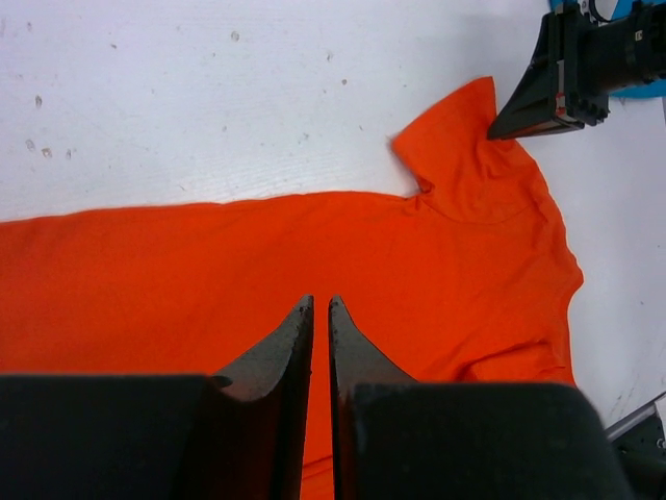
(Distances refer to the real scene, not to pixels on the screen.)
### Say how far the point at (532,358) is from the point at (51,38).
roughly 56.1 cm

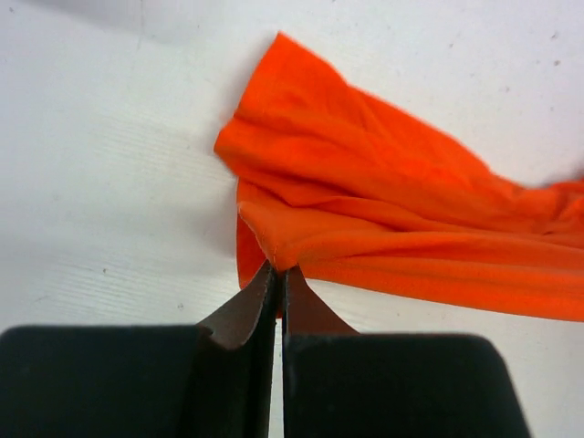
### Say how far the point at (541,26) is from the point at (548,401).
roughly 39.3 cm

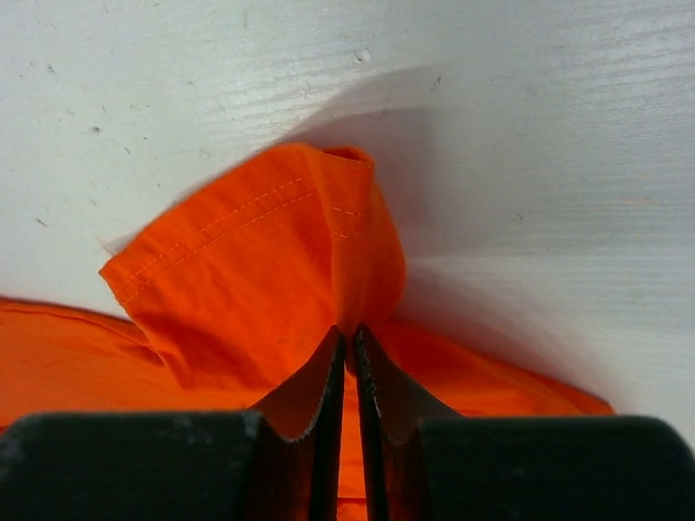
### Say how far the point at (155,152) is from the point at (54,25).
roughly 4.1 cm

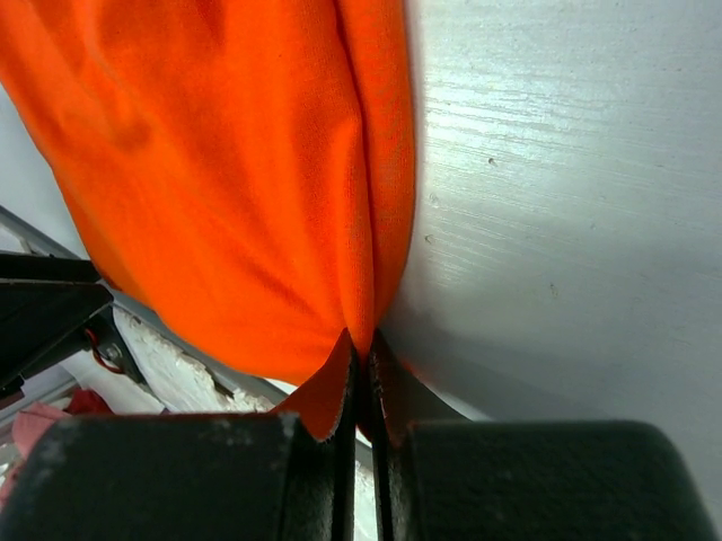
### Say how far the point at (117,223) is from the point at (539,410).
roughly 19.4 cm

